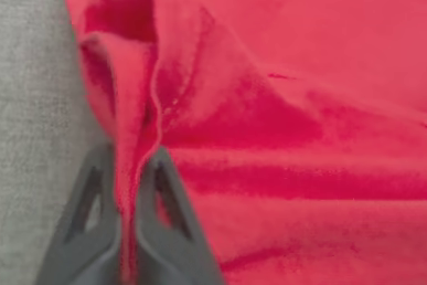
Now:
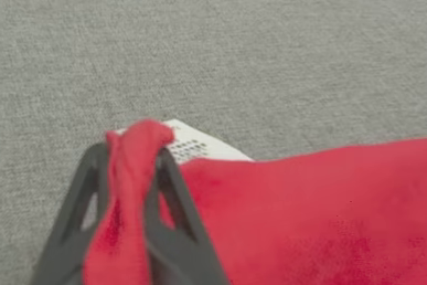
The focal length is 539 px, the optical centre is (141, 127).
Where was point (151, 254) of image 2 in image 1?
on the gripper
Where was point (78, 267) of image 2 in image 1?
on the gripper
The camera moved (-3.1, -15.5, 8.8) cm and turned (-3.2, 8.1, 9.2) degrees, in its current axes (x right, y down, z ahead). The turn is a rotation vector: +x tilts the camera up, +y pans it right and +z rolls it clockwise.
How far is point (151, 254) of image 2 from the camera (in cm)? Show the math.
In image 1: it moves with the camera, so can't triangulate
Depth by eye ≈ 7.7 cm
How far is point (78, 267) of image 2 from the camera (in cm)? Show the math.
In image 1: it moves with the camera, so can't triangulate
Depth by eye ≈ 7.4 cm
